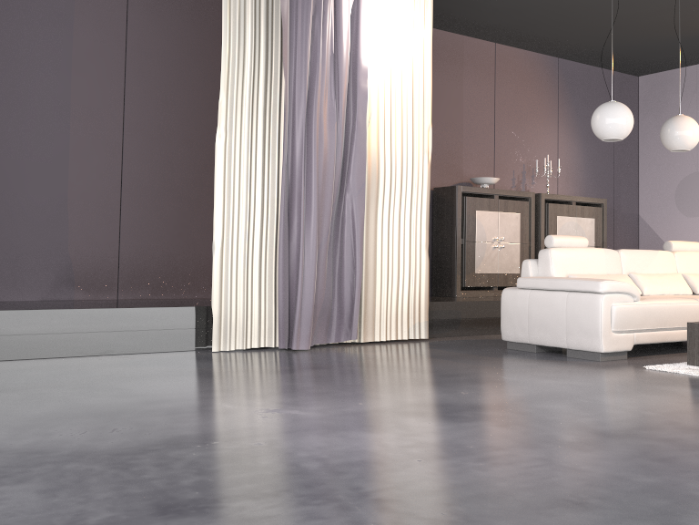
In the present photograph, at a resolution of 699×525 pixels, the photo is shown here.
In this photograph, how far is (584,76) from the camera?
9.35 m

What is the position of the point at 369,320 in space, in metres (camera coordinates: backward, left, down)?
(-6.21, -0.15, 0.44)

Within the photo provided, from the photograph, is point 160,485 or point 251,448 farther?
point 251,448

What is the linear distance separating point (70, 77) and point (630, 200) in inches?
266

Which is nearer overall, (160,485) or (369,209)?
(160,485)

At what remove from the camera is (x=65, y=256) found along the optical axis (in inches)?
239

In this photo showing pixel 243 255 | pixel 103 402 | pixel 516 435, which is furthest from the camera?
pixel 243 255

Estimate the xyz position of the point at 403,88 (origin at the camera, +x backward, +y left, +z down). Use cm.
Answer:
(-639, -43, -139)

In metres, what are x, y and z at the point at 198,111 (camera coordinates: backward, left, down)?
(-6.65, 1.25, -1.25)

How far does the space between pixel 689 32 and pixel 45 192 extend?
6.29 meters

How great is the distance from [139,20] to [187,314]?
97.4 inches

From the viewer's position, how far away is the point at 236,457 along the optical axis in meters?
2.61

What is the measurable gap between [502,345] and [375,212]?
55.7 inches

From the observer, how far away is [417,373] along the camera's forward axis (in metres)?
4.61

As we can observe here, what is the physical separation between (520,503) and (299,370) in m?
2.62

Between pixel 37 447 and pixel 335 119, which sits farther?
pixel 335 119

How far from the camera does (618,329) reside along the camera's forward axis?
5.33 meters

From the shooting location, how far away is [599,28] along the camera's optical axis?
792 centimetres

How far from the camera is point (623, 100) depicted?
976cm

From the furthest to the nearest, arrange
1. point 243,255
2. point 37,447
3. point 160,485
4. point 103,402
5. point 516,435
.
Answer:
point 243,255 → point 103,402 → point 516,435 → point 37,447 → point 160,485

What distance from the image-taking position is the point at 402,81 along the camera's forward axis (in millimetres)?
6386

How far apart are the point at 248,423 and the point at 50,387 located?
130 cm

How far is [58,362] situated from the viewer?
4869mm
